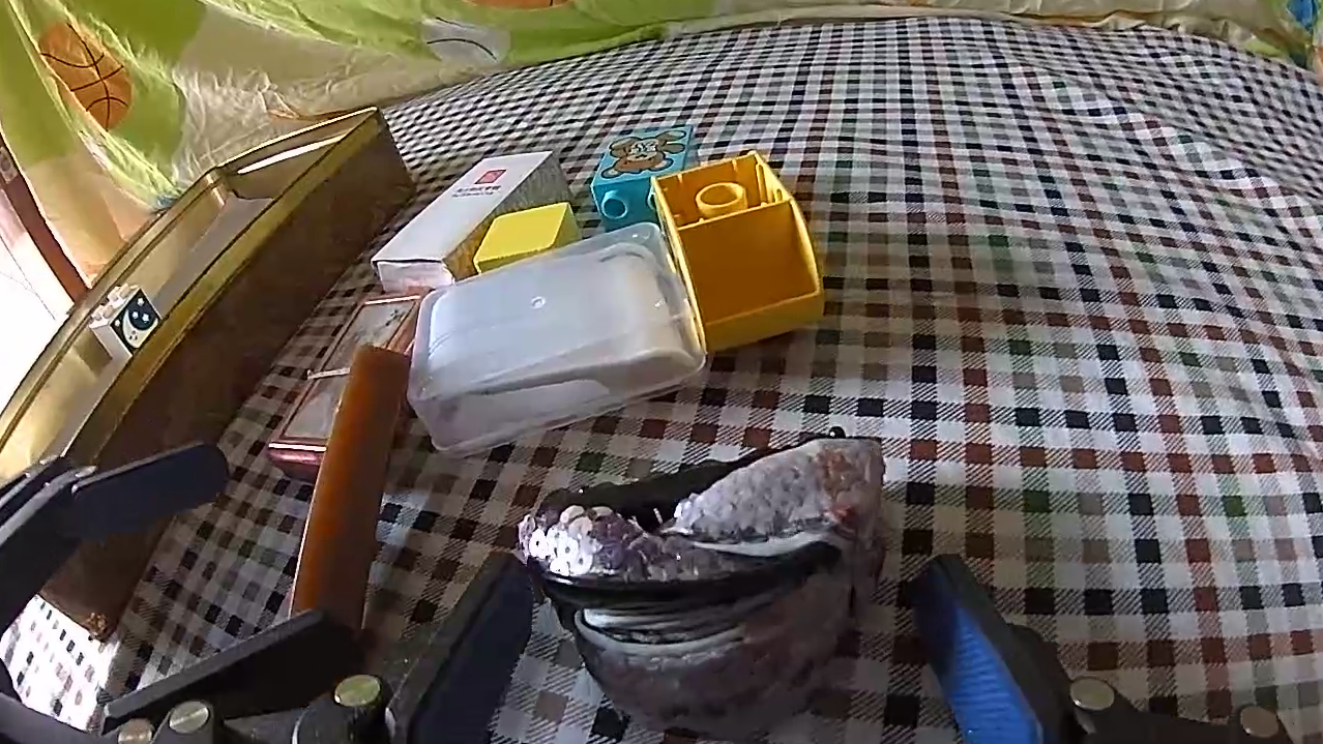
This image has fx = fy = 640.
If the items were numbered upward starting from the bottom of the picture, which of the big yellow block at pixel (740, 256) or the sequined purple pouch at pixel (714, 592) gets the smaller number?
The sequined purple pouch.
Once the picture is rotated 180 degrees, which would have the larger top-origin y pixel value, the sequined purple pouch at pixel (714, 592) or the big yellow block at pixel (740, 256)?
The big yellow block.
